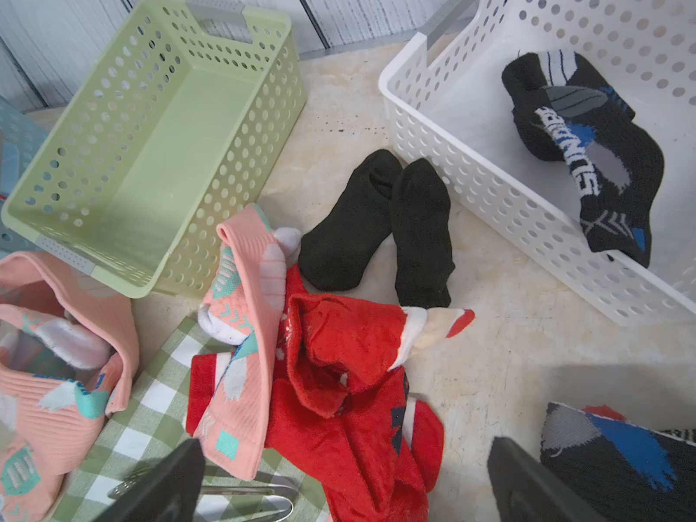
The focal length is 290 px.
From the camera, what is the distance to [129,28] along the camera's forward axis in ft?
1.127

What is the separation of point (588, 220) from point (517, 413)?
0.156 metres

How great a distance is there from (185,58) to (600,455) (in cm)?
56.5

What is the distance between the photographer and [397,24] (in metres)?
0.393

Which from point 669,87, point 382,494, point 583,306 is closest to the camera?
point 382,494

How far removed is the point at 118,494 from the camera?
0.272 meters

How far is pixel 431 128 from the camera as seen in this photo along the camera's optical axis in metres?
0.242

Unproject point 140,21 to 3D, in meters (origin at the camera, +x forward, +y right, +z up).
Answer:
(0.351, -0.238, 0.255)

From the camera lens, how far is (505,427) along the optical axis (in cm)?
24.1

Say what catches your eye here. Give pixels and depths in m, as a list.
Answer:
- green basket (154, 180): 0.375 m

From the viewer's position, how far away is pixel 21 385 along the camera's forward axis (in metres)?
0.253

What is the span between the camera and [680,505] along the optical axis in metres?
0.164

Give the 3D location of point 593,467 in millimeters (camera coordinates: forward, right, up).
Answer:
(185, 162, -127)

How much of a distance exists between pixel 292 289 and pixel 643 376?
1.008 feet

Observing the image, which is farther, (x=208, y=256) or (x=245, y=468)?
(x=208, y=256)

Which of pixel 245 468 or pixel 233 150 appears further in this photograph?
pixel 233 150

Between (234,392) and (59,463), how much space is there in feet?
0.589

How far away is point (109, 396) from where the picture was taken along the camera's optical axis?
26.6 cm
